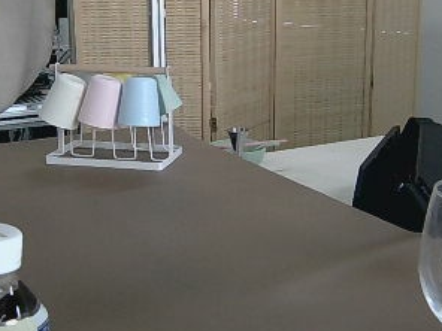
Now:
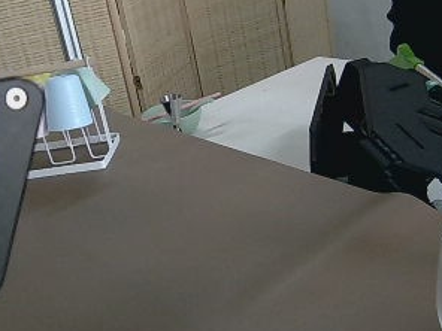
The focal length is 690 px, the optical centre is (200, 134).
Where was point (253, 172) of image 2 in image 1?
[297, 196]
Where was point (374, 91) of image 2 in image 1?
[430, 147]
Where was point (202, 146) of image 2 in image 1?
[254, 170]
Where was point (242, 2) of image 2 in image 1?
[331, 75]
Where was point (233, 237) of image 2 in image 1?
[262, 239]
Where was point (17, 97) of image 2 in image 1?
out of view
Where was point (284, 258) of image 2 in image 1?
[304, 262]
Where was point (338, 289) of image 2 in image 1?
[347, 293]
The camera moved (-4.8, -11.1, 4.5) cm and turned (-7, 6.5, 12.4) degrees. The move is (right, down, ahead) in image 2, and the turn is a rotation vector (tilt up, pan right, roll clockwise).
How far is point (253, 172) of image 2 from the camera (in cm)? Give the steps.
Same point in image 1: (297, 196)
Lens distortion: small
Without the rotation = (297, 196) rotated by (7, -6.5, -12.4) degrees = (220, 98)
Disparity in y = 98 − 172 = -74 px
Pixels from centre = 98 − 134 = -36 px
Depth = (focal length × move down − pixels from centre × move ahead) ÷ disparity = (690 × (-11.1) − (-36) × 4.5) ÷ (-74) = (-7659 − (-162)) ÷ (-74) = -7497 ÷ (-74) = 101.3 cm
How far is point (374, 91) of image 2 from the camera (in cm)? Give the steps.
Same point in image 1: (430, 147)
Lens distortion: small
Without the rotation = (430, 147) rotated by (7, -6.5, -12.4) degrees = (337, 23)
Disparity in y = 23 − 91 = -68 px
Pixels from centre = 23 − 134 = -111 px
Depth = (focal length × move down − pixels from centre × move ahead) ÷ disparity = (690 × (-11.1) − (-111) × 4.5) ÷ (-68) = (-7659 − (-499.5)) ÷ (-68) = -7159.5 ÷ (-68) = 105.3 cm
